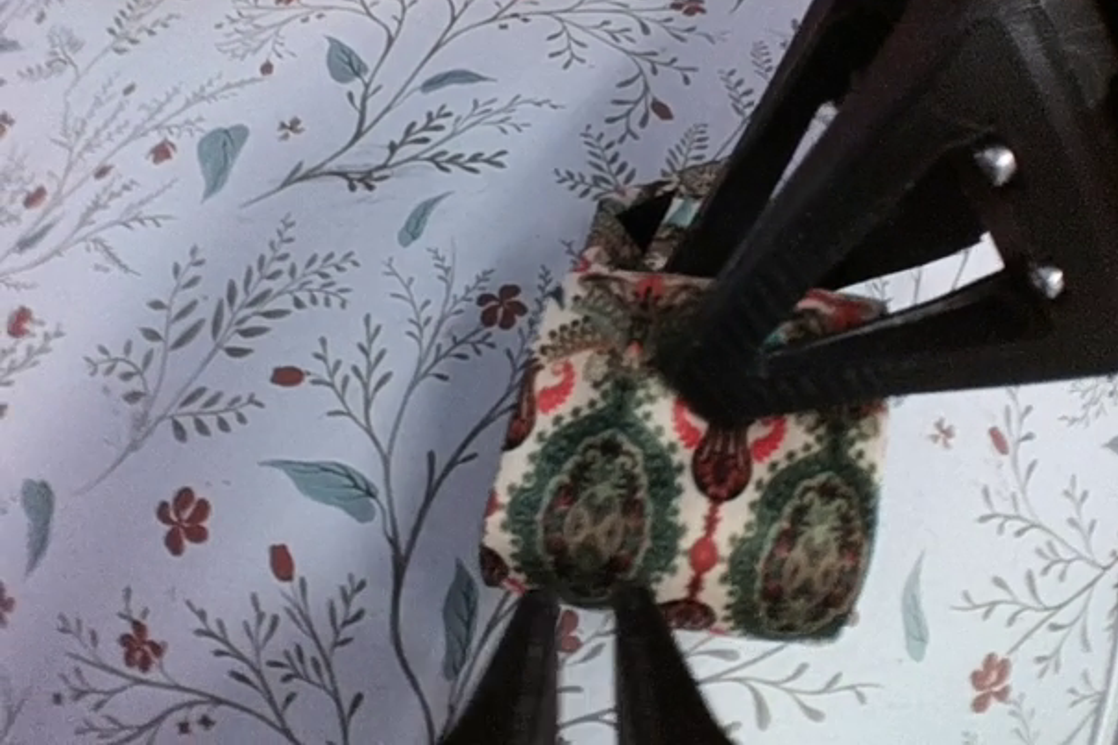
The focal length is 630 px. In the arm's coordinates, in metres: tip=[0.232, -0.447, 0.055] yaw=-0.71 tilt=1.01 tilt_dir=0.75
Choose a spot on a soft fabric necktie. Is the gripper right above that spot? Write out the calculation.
Soft fabric necktie: pixel (745, 524)
Going straight down, the gripper lands at: (581, 613)
Offset right in the picture ~ 0.026 m
Offset up in the picture ~ 0.013 m
Picture right, in the arm's axes = (cos(yaw), sin(yaw)) = (cos(-0.71), sin(-0.71)) = (0.758, -0.652)
Picture up, in the arm's axes = (-sin(yaw), cos(yaw)) = (0.652, 0.758)
Move = offset right * picture right + offset up * picture up = 0.026 * (0.758, -0.652) + 0.013 * (0.652, 0.758) = (0.028, -0.007) m
New position = tip + move = (0.232, -0.447) + (0.028, -0.007) = (0.260, -0.454) m
Length of the move = sqrt(0.028**2 + (-0.007)**2) = 0.029 m
Lined up (within 0.02 m)? 0.029 >= 0.02, so no
